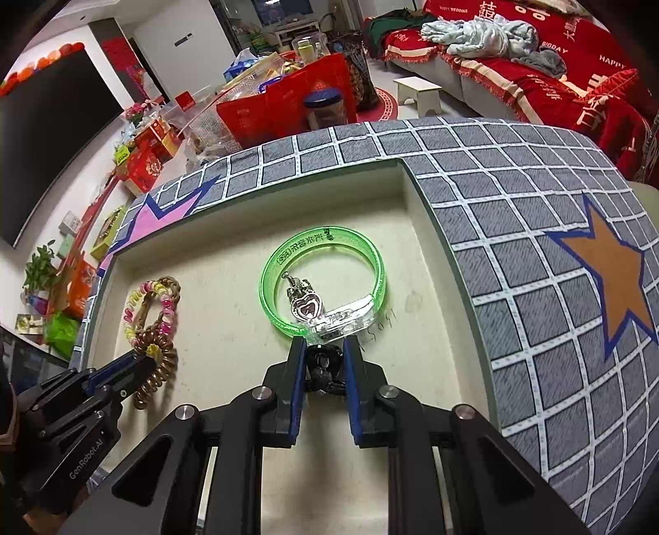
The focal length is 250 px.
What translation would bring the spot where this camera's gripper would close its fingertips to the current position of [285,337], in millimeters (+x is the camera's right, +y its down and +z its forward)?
(-23, -3, 16)

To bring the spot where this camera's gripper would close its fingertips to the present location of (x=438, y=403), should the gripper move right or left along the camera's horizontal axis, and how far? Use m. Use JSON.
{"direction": "right", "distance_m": 0.057}

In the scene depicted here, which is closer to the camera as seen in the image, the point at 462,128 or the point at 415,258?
the point at 415,258

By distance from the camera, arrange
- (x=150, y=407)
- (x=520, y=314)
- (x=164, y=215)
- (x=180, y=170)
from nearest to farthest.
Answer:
1. (x=520, y=314)
2. (x=150, y=407)
3. (x=164, y=215)
4. (x=180, y=170)

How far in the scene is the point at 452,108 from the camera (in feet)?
3.810

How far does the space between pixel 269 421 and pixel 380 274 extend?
9.4cm

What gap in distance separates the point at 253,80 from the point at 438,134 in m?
0.785

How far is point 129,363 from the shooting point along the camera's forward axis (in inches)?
4.94

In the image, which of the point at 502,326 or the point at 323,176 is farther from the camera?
the point at 323,176

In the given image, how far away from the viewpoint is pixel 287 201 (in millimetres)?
175

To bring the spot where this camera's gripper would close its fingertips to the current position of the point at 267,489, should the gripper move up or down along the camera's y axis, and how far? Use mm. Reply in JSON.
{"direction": "down", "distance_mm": 78}

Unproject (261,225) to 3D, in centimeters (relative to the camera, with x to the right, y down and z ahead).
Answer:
(-4.7, -4.3, 18.8)

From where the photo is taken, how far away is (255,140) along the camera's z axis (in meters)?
0.542

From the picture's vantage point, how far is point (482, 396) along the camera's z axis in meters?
0.083

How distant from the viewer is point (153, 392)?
143mm

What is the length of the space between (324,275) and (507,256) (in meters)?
0.125

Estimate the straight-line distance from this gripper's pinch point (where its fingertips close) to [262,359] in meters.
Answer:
0.040

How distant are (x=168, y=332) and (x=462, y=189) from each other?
0.838 ft

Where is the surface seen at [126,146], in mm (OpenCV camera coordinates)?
(-1873, -1289, 1615)

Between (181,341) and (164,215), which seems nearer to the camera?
(181,341)

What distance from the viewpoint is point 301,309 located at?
14.4cm

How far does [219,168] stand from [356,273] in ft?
0.776

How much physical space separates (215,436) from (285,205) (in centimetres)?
15.4

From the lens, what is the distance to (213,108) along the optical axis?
1.612 ft

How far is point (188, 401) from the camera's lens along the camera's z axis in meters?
0.139

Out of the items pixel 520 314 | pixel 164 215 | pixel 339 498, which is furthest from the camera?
pixel 164 215

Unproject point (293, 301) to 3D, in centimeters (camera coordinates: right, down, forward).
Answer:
(-1.7, 1.1, 14.8)
